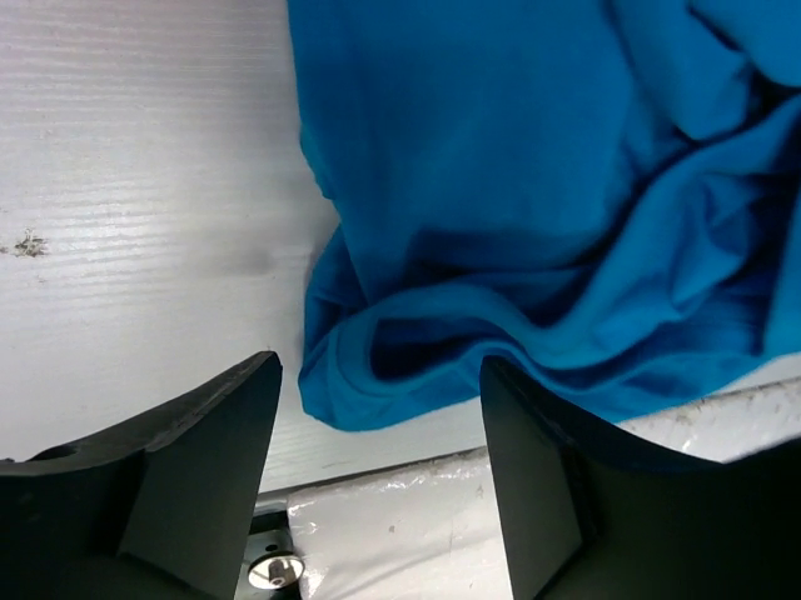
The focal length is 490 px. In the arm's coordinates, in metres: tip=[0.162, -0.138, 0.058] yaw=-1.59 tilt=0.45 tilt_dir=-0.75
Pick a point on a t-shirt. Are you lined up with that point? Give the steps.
T-shirt: pixel (526, 189)
Going straight down, the gripper lands at: (371, 350)
Offset right in the image ≈ 0.046 m
Offset up in the image ≈ 0.048 m
Image right, in the arm's axes = (cos(yaw), sin(yaw)) = (cos(-1.59), sin(-1.59)) = (-0.019, -1.000)
Image up, in the arm's axes = (-sin(yaw), cos(yaw)) = (1.000, -0.019)
Move = offset right × image right + offset up × image up = 0.046 × (-0.019, -1.000) + 0.048 × (1.000, -0.019) = (0.047, -0.047) m
Target = tip + move = (0.162, -0.138) + (0.047, -0.047) = (0.209, -0.185) m
Distance to move = √(0.047² + (-0.047)²) = 0.066 m
Lined up (within 0.02 m)? 0.066 ≥ 0.02, so no
